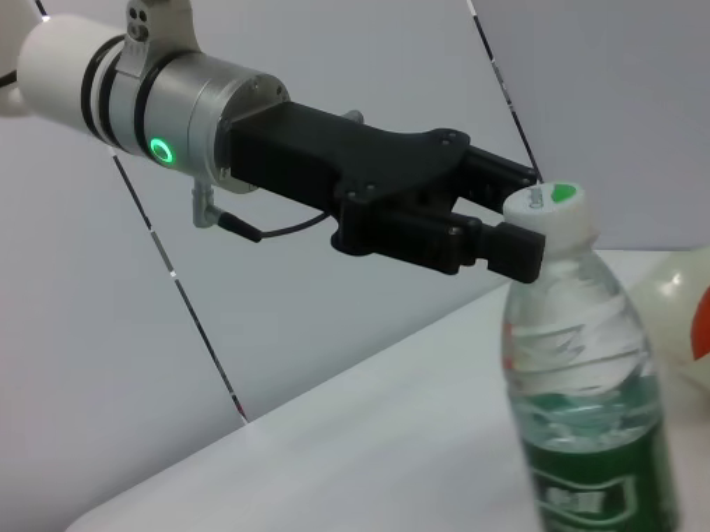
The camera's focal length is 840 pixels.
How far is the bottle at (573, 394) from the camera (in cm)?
33.4
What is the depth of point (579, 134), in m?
0.839
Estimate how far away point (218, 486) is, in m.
0.707
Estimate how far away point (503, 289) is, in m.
0.916
